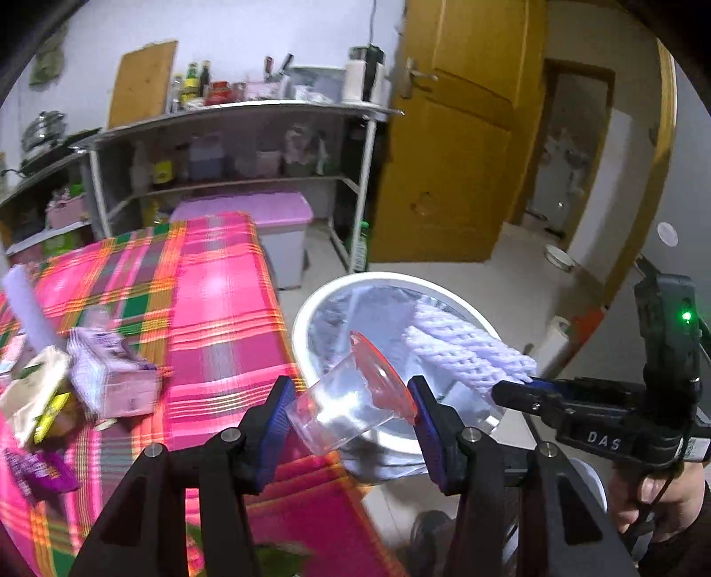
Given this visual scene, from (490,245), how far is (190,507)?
5.642 ft

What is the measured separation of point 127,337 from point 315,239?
1.32m

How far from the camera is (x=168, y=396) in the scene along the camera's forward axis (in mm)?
161

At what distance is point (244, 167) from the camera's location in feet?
3.23

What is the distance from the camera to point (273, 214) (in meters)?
0.88

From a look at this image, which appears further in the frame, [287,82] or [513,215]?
[513,215]

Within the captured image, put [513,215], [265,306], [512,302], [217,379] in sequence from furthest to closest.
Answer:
[513,215] → [512,302] → [265,306] → [217,379]

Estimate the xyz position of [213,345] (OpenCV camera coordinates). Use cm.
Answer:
(-11.6, 2.9, 20.6)

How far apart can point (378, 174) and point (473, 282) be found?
2.403ft

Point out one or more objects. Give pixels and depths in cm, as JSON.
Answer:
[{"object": "plastic cup", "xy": [347, 409], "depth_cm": 10.3}]

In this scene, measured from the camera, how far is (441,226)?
1276 millimetres

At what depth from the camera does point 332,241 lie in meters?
1.43

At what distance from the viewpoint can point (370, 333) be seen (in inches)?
15.33

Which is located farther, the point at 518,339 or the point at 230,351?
the point at 518,339

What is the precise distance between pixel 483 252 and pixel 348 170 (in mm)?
926

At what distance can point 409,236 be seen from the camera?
125.5 centimetres

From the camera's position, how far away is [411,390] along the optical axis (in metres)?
0.11

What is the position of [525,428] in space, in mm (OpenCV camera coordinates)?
(565, 389, 704)
